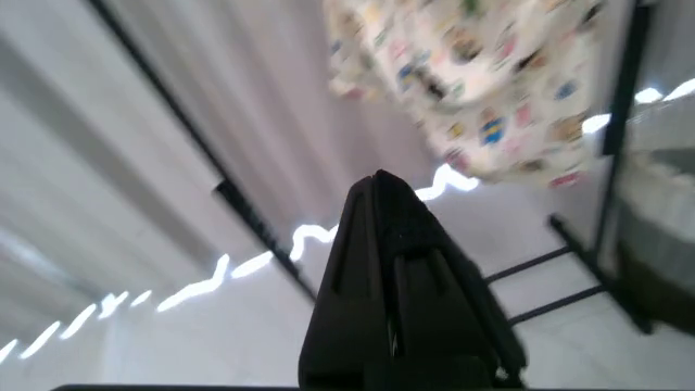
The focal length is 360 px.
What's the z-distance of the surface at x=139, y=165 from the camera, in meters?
1.084 m.
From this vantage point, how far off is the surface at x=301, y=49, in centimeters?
91.9 cm.
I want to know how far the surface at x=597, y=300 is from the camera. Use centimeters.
94.9 cm.
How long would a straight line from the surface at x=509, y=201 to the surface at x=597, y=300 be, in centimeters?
40.7 cm.
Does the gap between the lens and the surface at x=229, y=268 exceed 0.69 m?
Yep.
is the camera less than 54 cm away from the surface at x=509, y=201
Nope.
